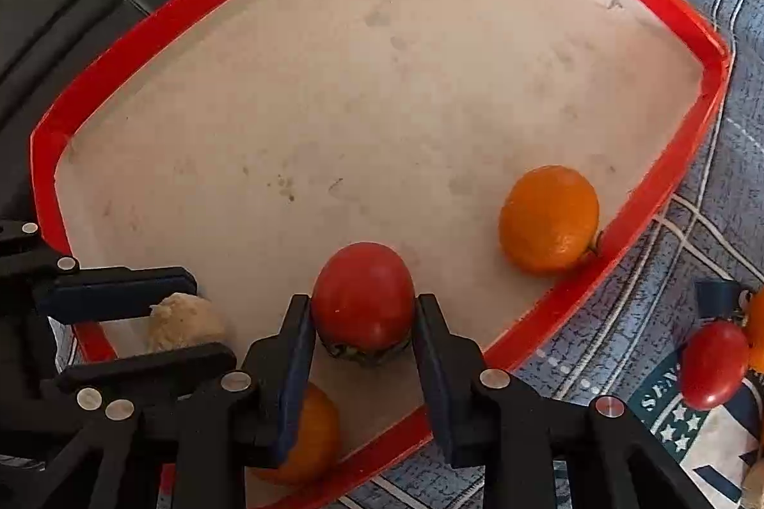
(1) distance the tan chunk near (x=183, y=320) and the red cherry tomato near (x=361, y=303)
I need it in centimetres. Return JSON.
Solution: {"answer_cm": 5.9}
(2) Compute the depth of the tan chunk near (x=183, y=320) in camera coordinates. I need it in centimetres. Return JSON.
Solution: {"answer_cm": 11.3}
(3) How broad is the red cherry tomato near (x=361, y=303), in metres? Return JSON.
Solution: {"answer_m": 0.029}
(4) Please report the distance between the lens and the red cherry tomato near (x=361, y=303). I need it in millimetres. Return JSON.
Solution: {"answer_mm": 104}
